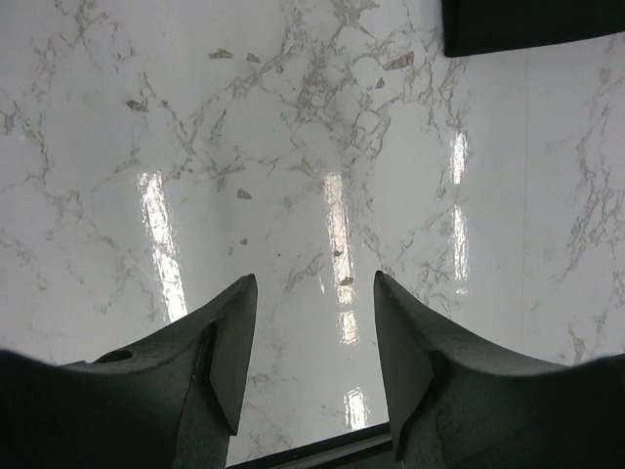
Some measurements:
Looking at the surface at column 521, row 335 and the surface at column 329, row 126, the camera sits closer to the surface at column 329, row 126.
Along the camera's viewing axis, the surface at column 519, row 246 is 33.9 centimeters out.
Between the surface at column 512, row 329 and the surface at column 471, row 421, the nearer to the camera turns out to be the surface at column 471, row 421.
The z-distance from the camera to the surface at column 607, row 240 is 36.5 centimeters.
